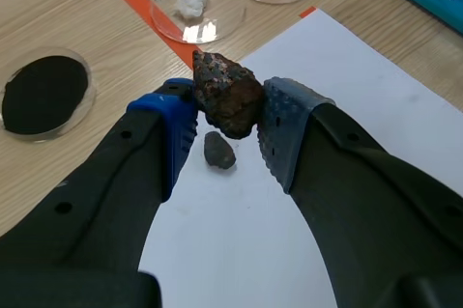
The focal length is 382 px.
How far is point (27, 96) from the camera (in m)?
0.321
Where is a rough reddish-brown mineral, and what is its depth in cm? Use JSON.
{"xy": [224, 93], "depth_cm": 13.8}
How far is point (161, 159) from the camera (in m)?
0.122
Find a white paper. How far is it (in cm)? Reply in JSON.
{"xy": [405, 121], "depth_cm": 29.4}
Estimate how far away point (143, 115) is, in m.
0.116
